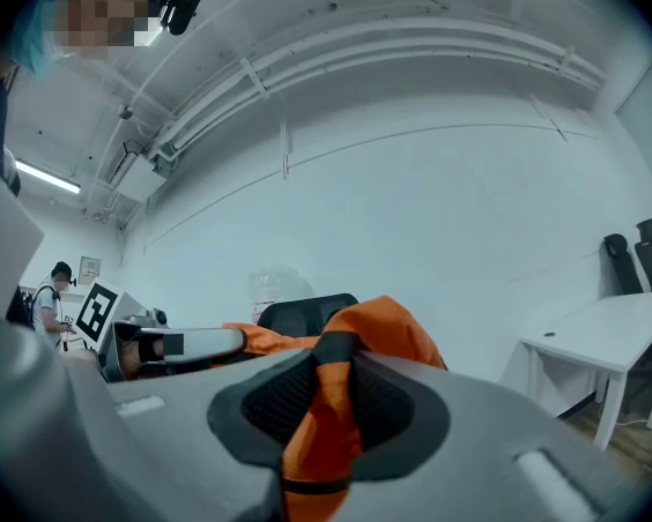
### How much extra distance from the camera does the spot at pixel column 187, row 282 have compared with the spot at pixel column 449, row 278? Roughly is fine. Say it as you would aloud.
sixty-three centimetres

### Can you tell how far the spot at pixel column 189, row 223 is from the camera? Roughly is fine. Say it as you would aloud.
one hundred sixty centimetres

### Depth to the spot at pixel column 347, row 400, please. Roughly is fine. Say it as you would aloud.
nine centimetres

